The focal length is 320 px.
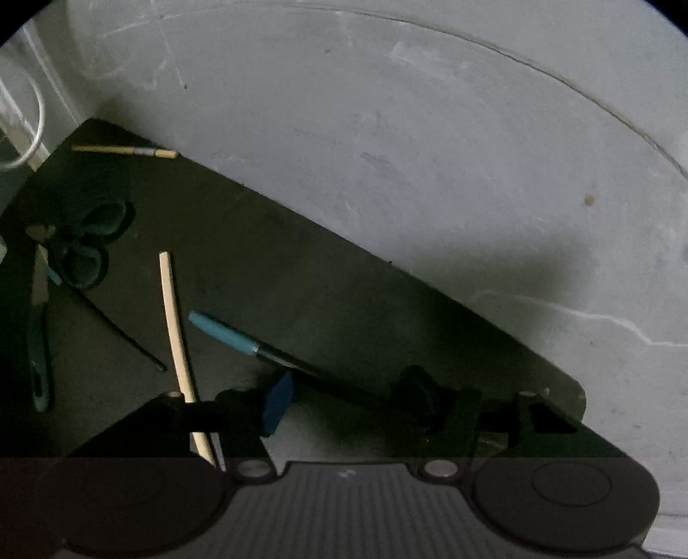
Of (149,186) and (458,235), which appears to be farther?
(149,186)

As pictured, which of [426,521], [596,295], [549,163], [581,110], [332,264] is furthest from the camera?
[332,264]

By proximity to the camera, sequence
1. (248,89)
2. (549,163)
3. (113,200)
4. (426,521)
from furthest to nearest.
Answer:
(113,200), (248,89), (549,163), (426,521)

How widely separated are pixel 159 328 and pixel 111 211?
0.464 ft

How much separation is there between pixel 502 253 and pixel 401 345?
0.08 metres

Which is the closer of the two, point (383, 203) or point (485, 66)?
point (485, 66)

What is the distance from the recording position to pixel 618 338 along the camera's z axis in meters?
0.13

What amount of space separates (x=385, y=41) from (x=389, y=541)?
0.468 ft

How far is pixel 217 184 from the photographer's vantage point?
244mm

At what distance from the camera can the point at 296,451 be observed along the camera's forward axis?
0.17 metres

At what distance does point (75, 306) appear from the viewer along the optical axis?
20.1 cm

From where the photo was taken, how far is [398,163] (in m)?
0.14

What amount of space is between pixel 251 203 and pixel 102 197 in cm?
18.2

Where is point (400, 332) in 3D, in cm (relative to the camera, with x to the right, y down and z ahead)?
(3.1, 2.1, 19.2)

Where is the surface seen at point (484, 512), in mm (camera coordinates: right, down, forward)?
(23, 36, 41)

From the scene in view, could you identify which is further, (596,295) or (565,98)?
(596,295)

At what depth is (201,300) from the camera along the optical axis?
202mm

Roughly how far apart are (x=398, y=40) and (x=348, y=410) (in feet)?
0.59

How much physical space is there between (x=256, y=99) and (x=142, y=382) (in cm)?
19.5

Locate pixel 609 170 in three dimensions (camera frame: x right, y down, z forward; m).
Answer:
(0.092, -0.044, 0.078)

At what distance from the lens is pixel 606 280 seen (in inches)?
4.50

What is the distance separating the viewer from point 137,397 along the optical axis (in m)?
0.18

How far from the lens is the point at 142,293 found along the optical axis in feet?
0.67
